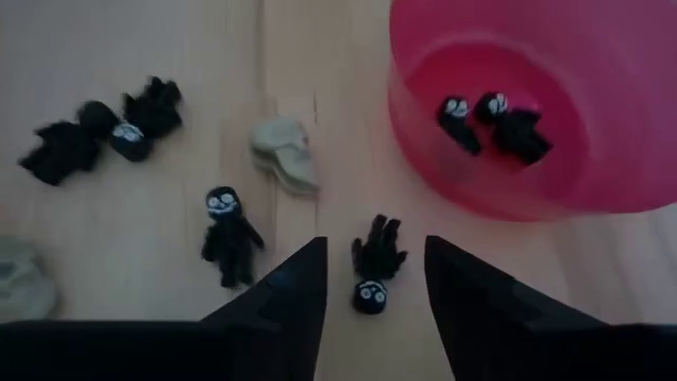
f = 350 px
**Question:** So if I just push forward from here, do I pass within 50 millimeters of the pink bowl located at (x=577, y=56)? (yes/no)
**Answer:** No.

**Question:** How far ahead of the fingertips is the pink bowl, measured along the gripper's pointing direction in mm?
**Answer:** 74 millimeters or so.

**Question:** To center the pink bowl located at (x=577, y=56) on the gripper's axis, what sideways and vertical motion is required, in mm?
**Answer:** It's 97 millimeters to the right and 58 millimeters up in the gripper's frame.

